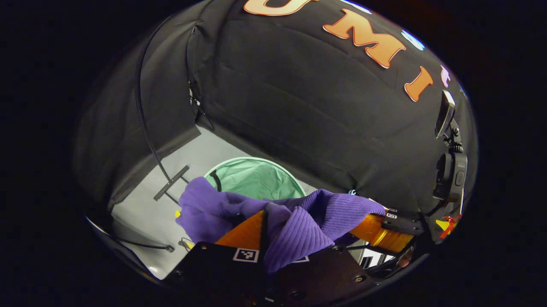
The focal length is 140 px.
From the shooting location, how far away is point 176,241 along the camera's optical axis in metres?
0.408

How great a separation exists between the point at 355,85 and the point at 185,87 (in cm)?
83.5

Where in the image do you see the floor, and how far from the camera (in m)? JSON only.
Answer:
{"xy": [201, 157], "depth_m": 0.702}

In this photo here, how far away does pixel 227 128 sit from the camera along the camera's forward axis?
0.796 meters

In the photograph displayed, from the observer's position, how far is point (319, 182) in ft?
3.151

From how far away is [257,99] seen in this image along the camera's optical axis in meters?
0.626

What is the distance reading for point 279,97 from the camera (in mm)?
599

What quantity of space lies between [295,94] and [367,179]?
2.434 ft

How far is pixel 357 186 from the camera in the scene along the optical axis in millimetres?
793

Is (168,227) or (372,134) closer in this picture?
(168,227)

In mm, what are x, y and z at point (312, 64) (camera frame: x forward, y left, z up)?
(440, -169, 443)

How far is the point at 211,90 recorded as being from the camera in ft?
1.981

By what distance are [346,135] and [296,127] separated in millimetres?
287

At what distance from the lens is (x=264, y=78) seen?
1.764ft

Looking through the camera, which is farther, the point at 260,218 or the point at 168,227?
the point at 168,227

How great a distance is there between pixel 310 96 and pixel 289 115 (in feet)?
0.520

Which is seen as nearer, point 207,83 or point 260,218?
point 260,218

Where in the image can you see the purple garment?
[295,222]

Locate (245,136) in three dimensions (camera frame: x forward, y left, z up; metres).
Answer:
(0.821, 0.169, 0.136)
